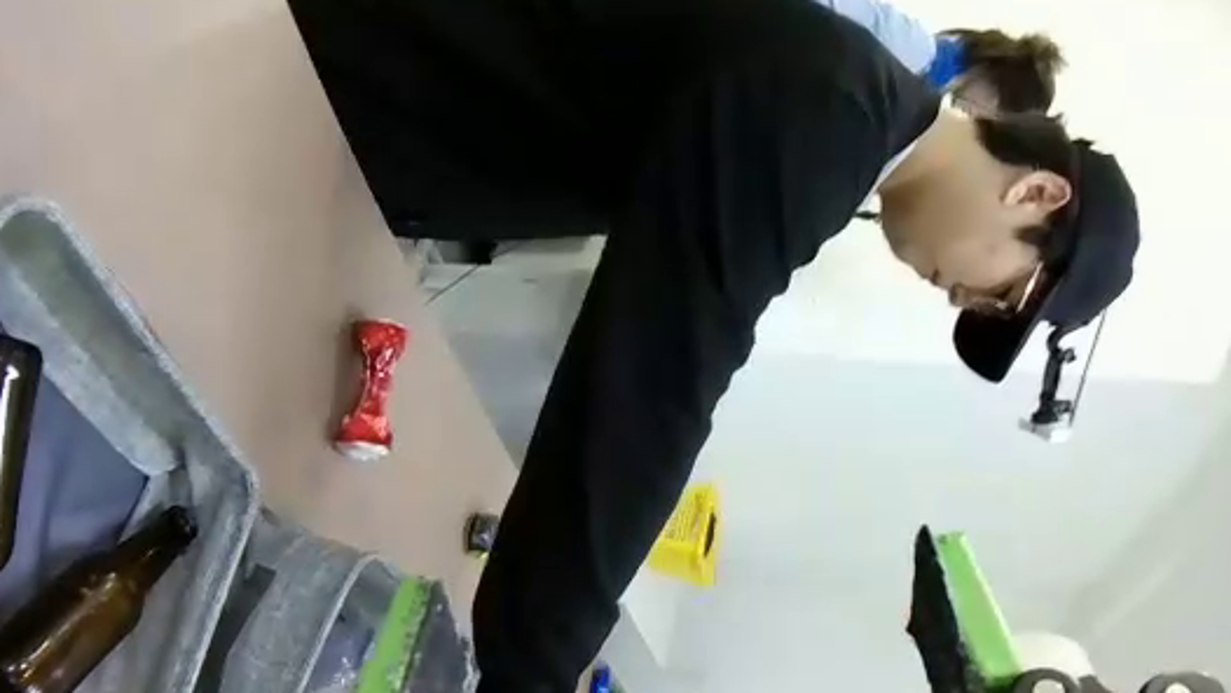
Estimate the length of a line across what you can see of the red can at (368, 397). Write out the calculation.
Physical size ~ 12.5 cm
Edge pixels: (360, 457), (379, 321)
Size in the image = sqrt((379 - 360)**2 + (457 - 321)**2) = 137 px
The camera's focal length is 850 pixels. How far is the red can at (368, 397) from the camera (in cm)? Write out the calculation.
Depth = focal length * physical size / size in the image = 850 * 12.5 / 137 = 77.6 cm
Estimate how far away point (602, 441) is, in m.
0.603
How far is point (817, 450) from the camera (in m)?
3.020
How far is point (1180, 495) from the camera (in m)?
2.829
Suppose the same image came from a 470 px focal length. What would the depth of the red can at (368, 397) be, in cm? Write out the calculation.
Depth = focal length * physical size / size in the image = 470 * 12.5 / 137 = 42.9 cm
